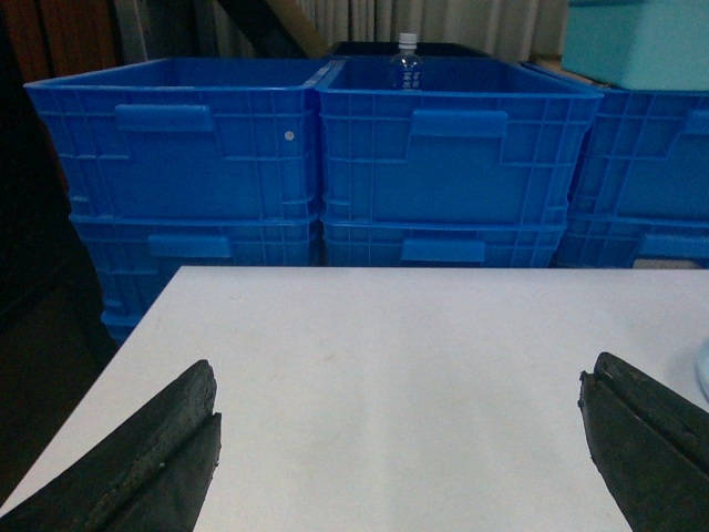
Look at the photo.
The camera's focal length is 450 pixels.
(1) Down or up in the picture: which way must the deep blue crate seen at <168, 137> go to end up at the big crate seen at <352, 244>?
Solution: Down
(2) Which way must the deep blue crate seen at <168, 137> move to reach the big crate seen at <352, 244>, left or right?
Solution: Right
